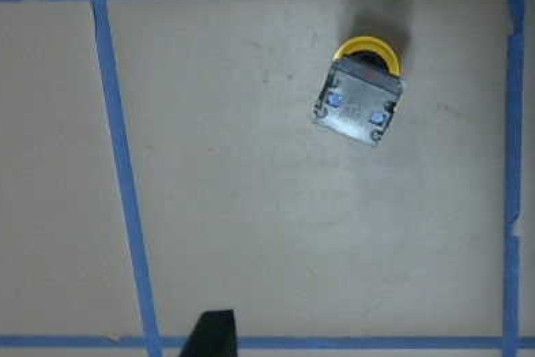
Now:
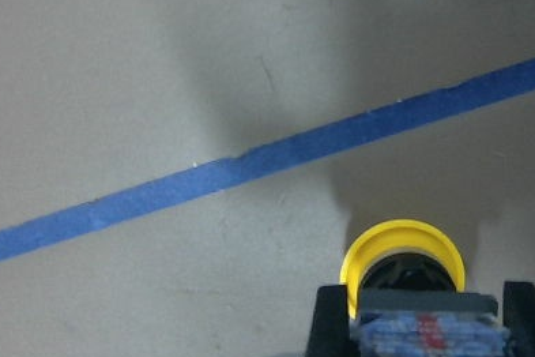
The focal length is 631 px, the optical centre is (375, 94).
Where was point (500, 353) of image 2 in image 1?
moved
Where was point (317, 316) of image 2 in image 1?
on the gripper
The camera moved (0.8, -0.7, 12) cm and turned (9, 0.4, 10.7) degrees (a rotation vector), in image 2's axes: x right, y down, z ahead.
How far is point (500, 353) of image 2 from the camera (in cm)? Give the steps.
Match in image 1: it moved, so can't triangulate
Estimated depth ≈ 12.9 cm
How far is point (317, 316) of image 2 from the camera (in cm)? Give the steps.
Match in image 1: it moves with the camera, so can't triangulate
Estimated depth ≈ 14.0 cm
